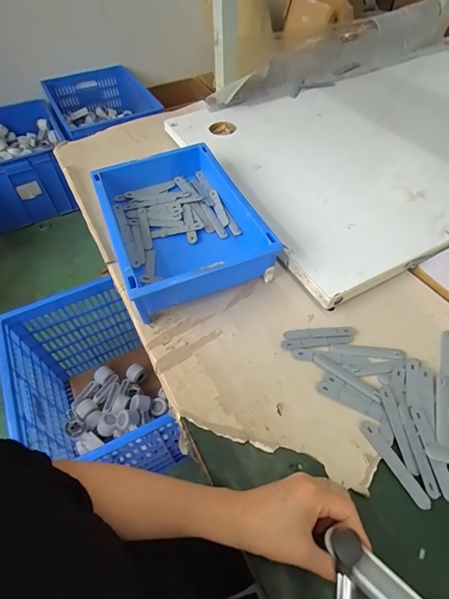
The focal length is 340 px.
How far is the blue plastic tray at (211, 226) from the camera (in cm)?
55.1
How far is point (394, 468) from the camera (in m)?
0.365
